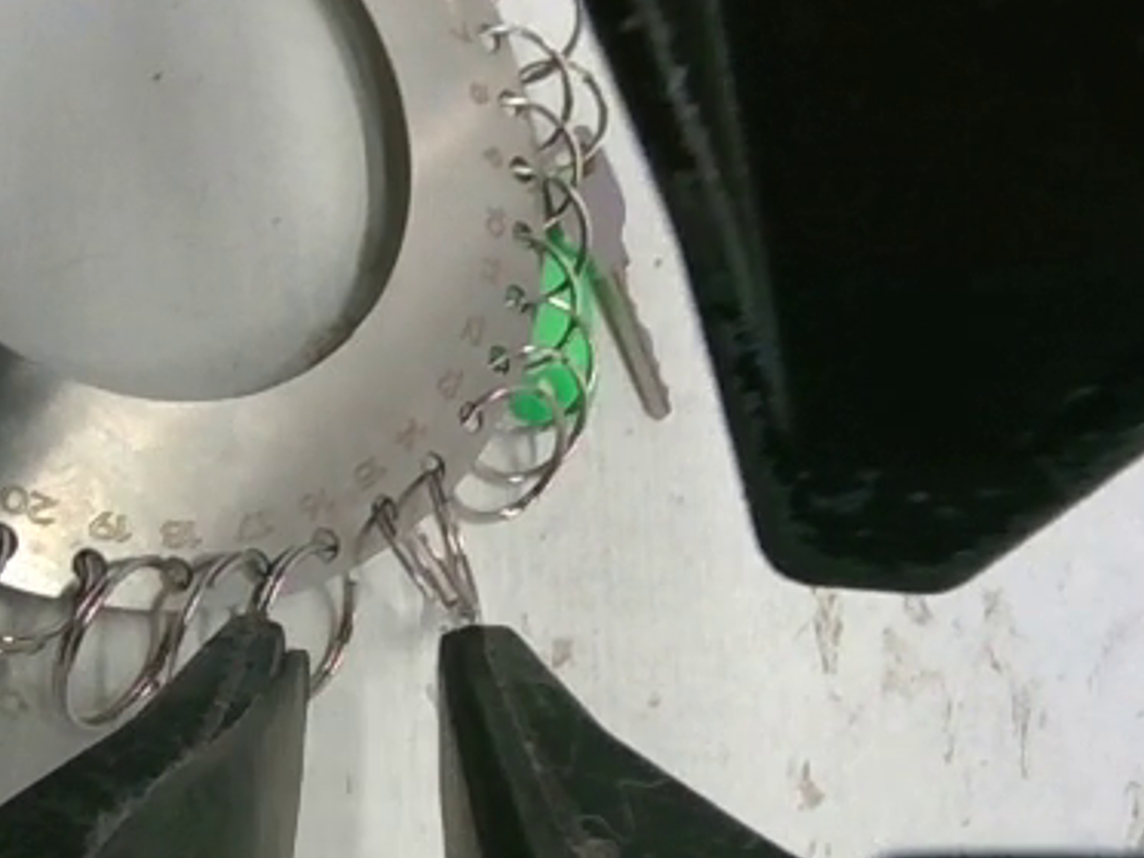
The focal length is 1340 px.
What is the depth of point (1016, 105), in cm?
6.1
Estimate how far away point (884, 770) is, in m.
0.266
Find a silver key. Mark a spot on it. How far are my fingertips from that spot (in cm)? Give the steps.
Where the fingertips would meet: pixel (368, 648), depth ≈ 14.9 cm
Silver key: pixel (599, 194), depth ≈ 24.1 cm
Ahead = object depth - fingertip depth = 24.1 - 14.9 = 9.2 cm
Right of the fingertips ≈ 4.0 cm
Down from the fingertips ≈ -7.1 cm
Total distance = sqrt(ahead^2 + right^2 + down^2) = sqrt(9.2^2 + 4.0^2 + (-7.1)^2) = 12.3 cm
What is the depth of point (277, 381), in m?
0.191
